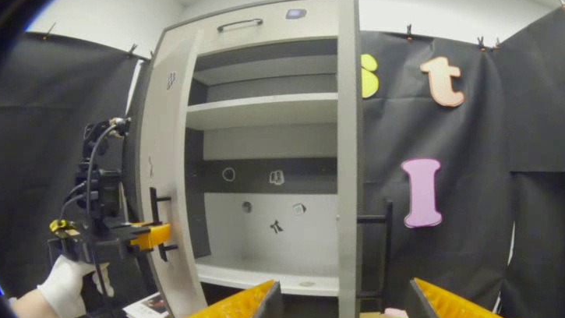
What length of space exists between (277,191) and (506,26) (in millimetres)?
1653

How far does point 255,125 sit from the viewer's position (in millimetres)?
824

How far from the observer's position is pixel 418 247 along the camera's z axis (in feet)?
2.82

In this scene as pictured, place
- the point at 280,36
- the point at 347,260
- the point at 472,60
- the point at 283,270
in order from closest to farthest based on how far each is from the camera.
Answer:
the point at 347,260
the point at 280,36
the point at 283,270
the point at 472,60

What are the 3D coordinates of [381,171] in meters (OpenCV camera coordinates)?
(0.393, 0.054, 0.937)

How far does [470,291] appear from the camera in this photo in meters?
0.75

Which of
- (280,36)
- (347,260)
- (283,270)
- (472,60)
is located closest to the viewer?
(347,260)

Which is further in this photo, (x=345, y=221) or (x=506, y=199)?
(x=506, y=199)

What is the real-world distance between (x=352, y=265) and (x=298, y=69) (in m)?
0.65

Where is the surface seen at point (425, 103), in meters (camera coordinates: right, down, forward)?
(0.587, -0.291, 0.917)

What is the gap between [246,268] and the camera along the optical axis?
682mm

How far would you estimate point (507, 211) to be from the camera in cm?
73.7

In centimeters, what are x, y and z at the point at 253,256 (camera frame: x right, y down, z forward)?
(-11.6, 37.9, 81.8)

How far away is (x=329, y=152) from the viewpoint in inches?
30.16

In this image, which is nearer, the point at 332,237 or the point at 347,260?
the point at 347,260

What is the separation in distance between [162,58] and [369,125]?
0.81 m

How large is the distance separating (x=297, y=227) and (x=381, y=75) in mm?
799

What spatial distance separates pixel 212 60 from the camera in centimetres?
58.4

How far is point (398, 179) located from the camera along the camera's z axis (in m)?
0.92

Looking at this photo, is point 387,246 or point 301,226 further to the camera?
point 301,226

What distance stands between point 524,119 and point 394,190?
0.69m

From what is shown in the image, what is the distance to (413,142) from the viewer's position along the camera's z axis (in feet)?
3.01

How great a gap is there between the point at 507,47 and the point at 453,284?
4.380 feet
